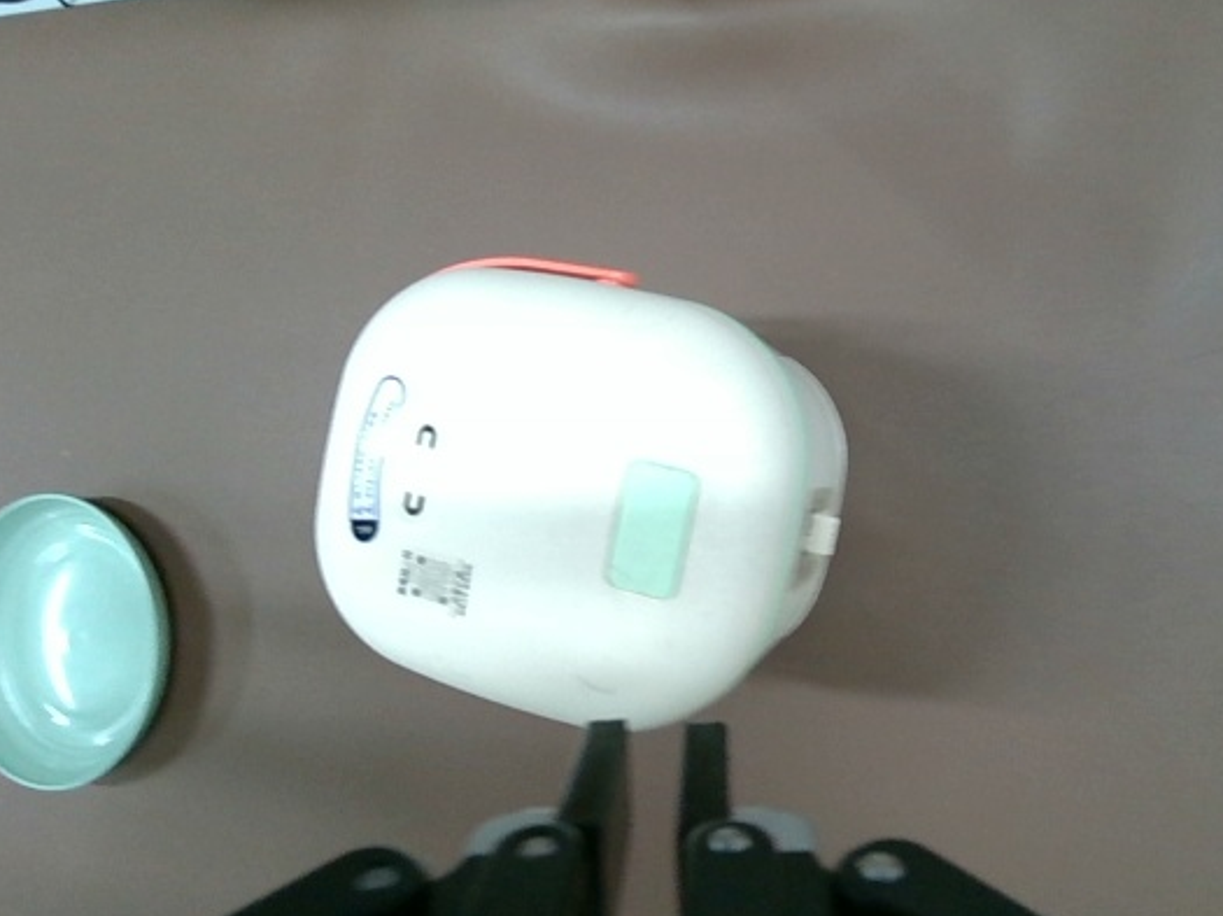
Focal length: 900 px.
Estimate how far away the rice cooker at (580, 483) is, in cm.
34.3
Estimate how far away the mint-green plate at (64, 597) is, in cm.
60.9
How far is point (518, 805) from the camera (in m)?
0.53
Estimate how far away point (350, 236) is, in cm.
57.8
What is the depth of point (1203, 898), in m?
0.42
